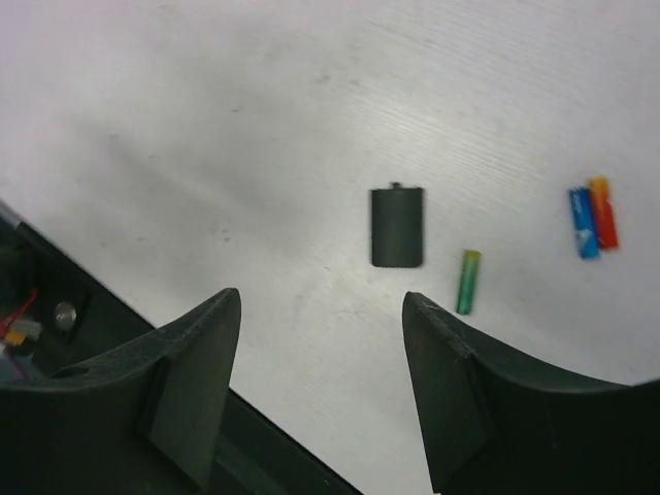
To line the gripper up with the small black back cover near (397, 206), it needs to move 5 centimeters to the right.
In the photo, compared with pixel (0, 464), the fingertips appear higher.
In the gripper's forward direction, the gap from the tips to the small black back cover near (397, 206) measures 12 centimeters.
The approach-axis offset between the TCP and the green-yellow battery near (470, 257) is 8 centimeters.
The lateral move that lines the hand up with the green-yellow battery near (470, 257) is 10 centimeters to the right.
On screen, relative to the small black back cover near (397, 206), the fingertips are lower.
